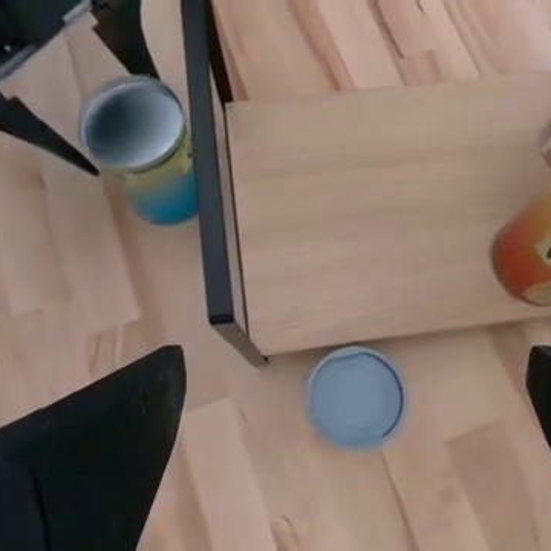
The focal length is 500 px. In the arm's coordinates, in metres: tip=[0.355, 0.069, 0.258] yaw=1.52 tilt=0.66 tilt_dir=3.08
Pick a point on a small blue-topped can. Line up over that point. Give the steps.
Small blue-topped can: at (355, 395)
Going straight down, the gripper lands at: (332, 405)
Offset right in the picture ~ 0.016 m
Offset up in the picture ~ 0.006 m
Picture right, in the arm's axes = (cos(yaw), sin(yaw)) = (cos(1.52), sin(1.52)) = (0.051, 0.999)
Picture up, in the arm's axes = (-sin(yaw), cos(yaw)) = (-0.999, 0.051)
Move = offset right * picture right + offset up * picture up = 0.016 * (0.051, 0.999) + 0.006 * (-0.999, 0.051) = (-0.005, 0.016) m
Target = tip + move = (0.355, 0.069) + (-0.005, 0.016) = (0.350, 0.085) m
Distance to move = sqrt((-0.005)**2 + 0.016**2) = 0.017 m
Lined up before moving (within 0.02 m)? 0.017 < 0.02, so yes
